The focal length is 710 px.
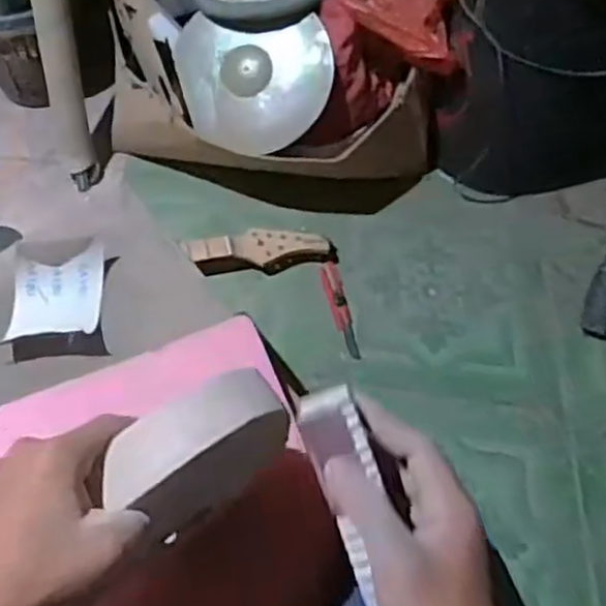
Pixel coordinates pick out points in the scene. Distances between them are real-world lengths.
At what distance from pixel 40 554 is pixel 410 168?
111.7 centimetres

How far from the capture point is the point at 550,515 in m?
1.16

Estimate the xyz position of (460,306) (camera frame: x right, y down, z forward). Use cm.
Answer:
(26.1, -0.4, 132.0)

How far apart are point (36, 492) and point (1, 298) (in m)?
0.46

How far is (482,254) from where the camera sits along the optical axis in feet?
4.51

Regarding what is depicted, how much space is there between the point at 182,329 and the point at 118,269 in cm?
10.8

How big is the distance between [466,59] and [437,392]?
0.56m

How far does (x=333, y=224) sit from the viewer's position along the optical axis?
1315mm

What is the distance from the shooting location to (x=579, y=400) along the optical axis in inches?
48.82

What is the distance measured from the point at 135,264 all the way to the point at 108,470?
17.64 inches

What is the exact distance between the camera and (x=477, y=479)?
118.8 cm

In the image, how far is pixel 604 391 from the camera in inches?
49.33

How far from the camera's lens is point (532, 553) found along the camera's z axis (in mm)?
1145

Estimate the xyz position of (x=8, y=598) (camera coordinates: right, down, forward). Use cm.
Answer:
(-14.6, 14.3, 35.1)

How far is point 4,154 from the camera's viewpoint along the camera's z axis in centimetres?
138.9

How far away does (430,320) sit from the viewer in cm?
130.6

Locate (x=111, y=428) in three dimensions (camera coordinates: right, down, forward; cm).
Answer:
(-11.5, 7.2, 42.0)

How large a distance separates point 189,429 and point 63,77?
97.4 cm
